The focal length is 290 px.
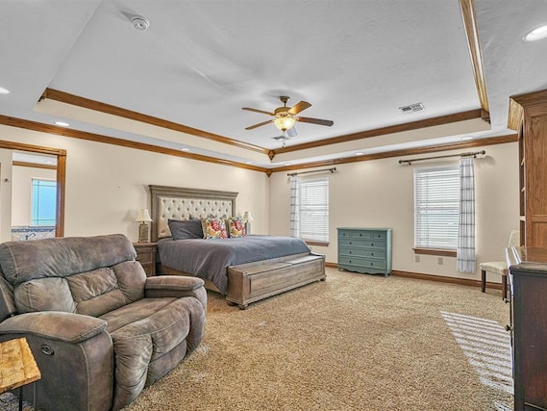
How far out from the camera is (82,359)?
60.7 inches

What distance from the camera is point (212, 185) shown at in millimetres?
6454

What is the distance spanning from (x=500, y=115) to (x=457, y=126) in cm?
87

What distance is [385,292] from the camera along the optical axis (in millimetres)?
4487

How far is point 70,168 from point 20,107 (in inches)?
43.6

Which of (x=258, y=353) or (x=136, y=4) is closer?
(x=136, y=4)

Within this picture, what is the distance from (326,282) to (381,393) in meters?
3.13

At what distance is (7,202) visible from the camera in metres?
4.90

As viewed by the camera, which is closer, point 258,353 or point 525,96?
point 258,353

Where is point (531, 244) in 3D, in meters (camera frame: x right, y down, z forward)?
(2.65, 0.41, 3.04)

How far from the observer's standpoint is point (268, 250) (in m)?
4.52

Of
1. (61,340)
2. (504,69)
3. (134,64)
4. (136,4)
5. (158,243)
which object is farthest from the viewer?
(158,243)

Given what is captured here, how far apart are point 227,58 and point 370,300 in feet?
11.4

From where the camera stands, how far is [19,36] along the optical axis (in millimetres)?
2090

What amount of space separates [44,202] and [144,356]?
8.10m

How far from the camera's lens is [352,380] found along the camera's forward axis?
2.09m

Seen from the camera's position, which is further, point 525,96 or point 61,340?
point 525,96

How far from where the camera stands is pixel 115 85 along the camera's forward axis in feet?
11.3

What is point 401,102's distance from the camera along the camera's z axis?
158 inches

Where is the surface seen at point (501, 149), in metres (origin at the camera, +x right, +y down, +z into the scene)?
(3.62, -0.89, 4.68)

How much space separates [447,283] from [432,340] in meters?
2.74

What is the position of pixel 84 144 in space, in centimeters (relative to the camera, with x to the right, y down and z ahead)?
(-296, -95, 455)

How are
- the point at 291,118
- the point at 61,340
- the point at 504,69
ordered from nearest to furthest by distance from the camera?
the point at 61,340 < the point at 504,69 < the point at 291,118
